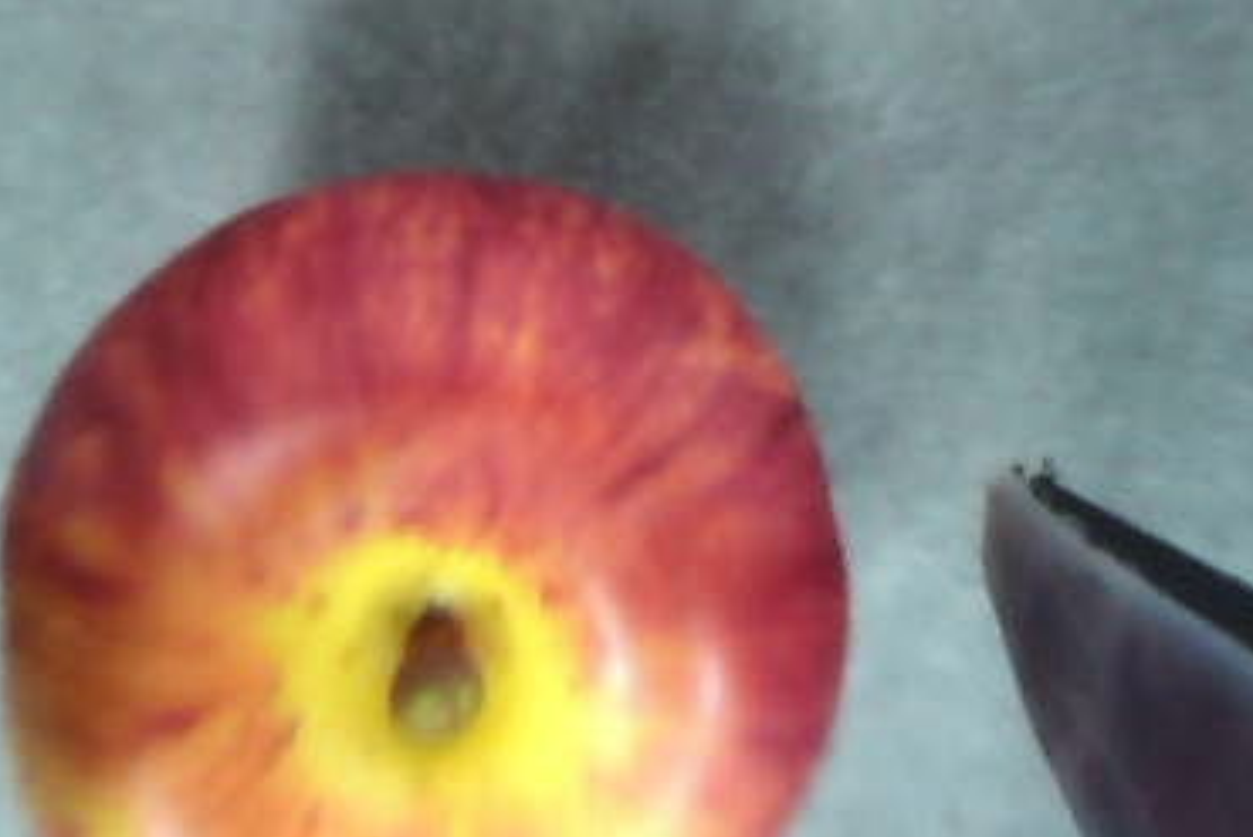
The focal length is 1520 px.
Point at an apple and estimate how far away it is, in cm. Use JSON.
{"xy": [428, 567], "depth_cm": 11.4}
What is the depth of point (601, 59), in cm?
18.1
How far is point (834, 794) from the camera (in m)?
0.173
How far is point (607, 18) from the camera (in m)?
0.181
